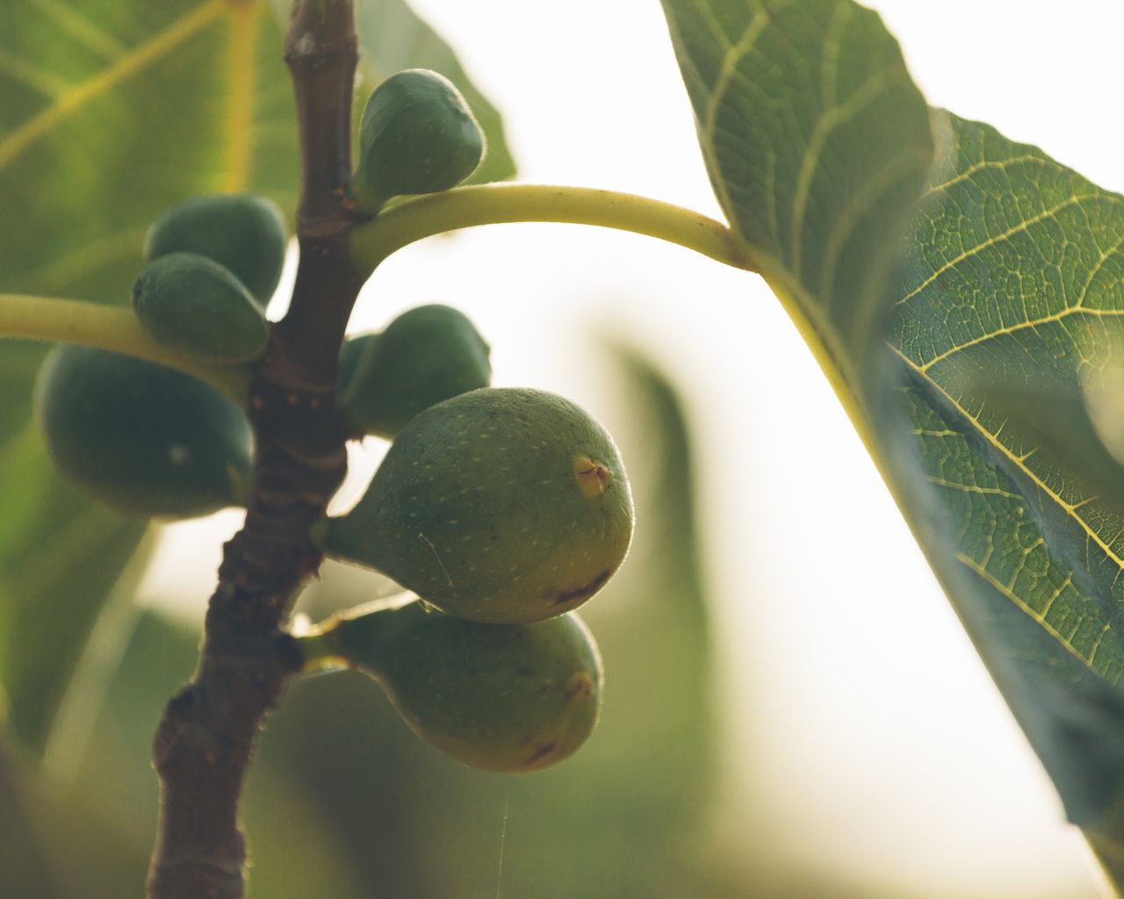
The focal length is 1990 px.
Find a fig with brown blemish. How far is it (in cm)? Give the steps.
Location: (494, 507)
Endpoints: (320, 534), (630, 492)
Size in the image = √((630 - 320)² + (534 - 492)²) = 313 px
Physical size ≈ 5.0 cm
Distance = focal length · physical size / size in the image = 1990 · 5.0 / 313 = 31.8 cm
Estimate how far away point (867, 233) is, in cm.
29.1
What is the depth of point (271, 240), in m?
0.38
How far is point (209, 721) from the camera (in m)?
0.34
